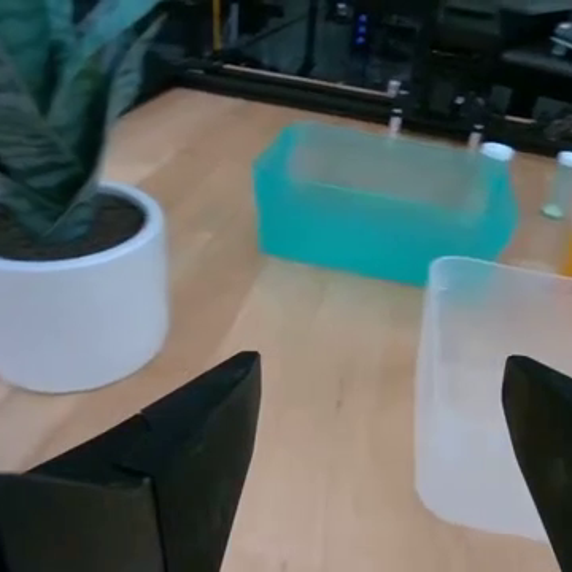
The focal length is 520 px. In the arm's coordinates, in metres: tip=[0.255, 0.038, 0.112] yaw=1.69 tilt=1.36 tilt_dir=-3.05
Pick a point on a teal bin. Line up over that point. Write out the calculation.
Teal bin: at (377, 204)
Spot straight below the gripper: below the image
Offset right in the image ~ 0.025 m
Offset up in the image ~ 0.247 m
Image right, in the arm's axes = (cos(yaw), sin(yaw)) = (cos(1.69), sin(1.69)) = (-0.119, 0.993)
Image up, in the arm's axes = (-sin(yaw), cos(yaw)) = (-0.993, -0.119)
Move = offset right * image right + offset up * image up = 0.025 * (-0.119, 0.993) + 0.247 * (-0.993, -0.119) = (-0.248, -0.005) m
New position = tip + move = (0.255, 0.038) + (-0.248, -0.005) = (0.007, 0.033) m
Length of the move = sqrt((-0.248)**2 + (-0.005)**2) = 0.248 m
Lined up before the move (within 0.02 m)? 0.248 >= 0.02, so no
